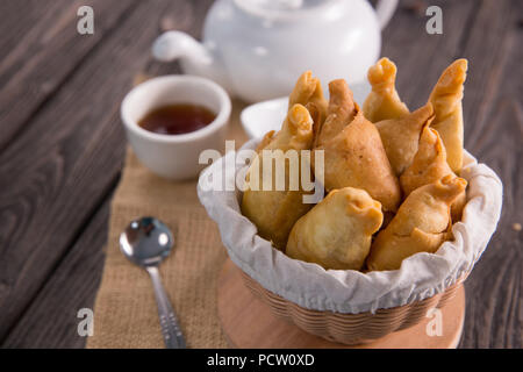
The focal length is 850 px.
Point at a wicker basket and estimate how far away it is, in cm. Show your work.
Pixel: (351, 322)
Endpoints: (244, 283), (442, 306)
Size in pixels = sqrt((442 - 244)^2 + (306 - 283)^2) = 199 px
Real size ≈ 12.7 cm
Depth = focal length * real size / size in pixels = 850 * 12.7 / 199 = 54.2 cm
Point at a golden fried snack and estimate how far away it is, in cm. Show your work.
Pixel: (274, 200)
Endpoints: (265, 237), (298, 105)
Size in pixels = sqrt((298 - 265)^2 + (237 - 105)^2) = 136 px
Real size ≈ 8.6 cm
Depth = focal length * real size / size in pixels = 850 * 8.6 / 136 = 53.8 cm
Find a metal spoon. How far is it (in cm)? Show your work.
Pixel: (150, 257)
Endpoints: (140, 219), (176, 348)
Size in pixels = sqrt((176 - 140)^2 + (348 - 219)^2) = 134 px
Real size ≈ 10.6 cm
Depth = focal length * real size / size in pixels = 850 * 10.6 / 134 = 67.2 cm
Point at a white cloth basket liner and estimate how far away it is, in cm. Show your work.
Pixel: (353, 281)
Endpoints: (228, 251), (484, 249)
Size in pixels = sqrt((484 - 228)^2 + (251 - 249)^2) = 256 px
Real size ≈ 15.4 cm
Depth = focal length * real size / size in pixels = 850 * 15.4 / 256 = 51.1 cm
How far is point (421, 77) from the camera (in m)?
0.850
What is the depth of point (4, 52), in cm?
89.9
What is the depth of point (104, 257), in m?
0.682
